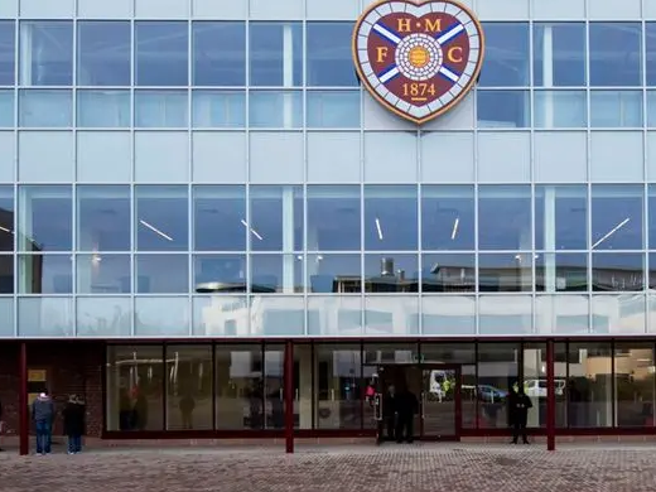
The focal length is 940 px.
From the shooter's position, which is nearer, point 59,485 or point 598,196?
point 59,485

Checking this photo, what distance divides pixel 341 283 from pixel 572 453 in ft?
22.1

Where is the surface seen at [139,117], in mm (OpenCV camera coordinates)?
(-4492, -3066, 23189)

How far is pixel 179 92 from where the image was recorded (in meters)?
23.2

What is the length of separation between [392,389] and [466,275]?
406 centimetres

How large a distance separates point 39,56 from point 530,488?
15.7 metres

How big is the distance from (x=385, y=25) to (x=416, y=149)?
10.3 ft

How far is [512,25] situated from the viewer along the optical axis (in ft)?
75.4

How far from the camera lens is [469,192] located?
22.6 m

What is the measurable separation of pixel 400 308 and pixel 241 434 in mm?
5626

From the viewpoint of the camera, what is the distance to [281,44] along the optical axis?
2331 centimetres

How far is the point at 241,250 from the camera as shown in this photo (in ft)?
75.0

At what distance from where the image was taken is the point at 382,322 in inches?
884

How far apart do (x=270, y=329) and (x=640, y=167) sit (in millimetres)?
9794

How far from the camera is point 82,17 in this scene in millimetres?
23515

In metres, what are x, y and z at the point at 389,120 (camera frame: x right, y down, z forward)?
(1.51, -3.05, 22.86)

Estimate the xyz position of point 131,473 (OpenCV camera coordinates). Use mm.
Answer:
(-3817, 4468, 18652)

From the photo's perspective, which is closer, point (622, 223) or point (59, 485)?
point (59, 485)

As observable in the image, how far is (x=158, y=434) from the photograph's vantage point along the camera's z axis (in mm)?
24735

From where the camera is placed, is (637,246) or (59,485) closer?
(59,485)

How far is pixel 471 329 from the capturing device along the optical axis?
2233 cm
